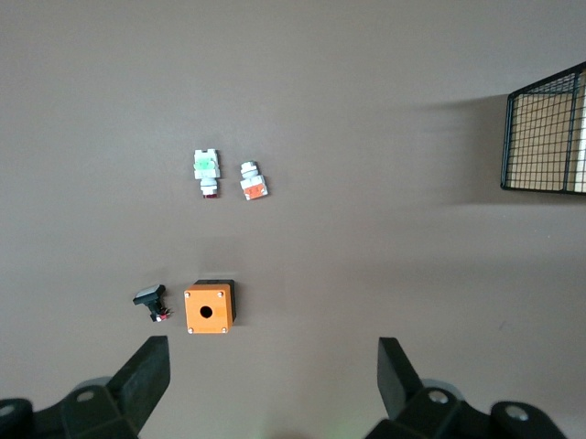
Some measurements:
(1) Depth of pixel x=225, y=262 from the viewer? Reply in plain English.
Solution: From the viewpoint of this photo, pixel x=225, y=262 is 65 cm away.
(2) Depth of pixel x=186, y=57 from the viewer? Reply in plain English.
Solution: From the viewpoint of this photo, pixel x=186, y=57 is 61 cm away.
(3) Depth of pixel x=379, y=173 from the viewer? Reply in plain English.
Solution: From the viewpoint of this photo, pixel x=379, y=173 is 61 cm away.
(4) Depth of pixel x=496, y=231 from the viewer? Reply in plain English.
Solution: From the viewpoint of this photo, pixel x=496, y=231 is 61 cm away.
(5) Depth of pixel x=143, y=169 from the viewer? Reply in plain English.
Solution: From the viewpoint of this photo, pixel x=143, y=169 is 64 cm away.
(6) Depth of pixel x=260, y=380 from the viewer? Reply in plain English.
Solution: From the viewpoint of this photo, pixel x=260, y=380 is 68 cm away.
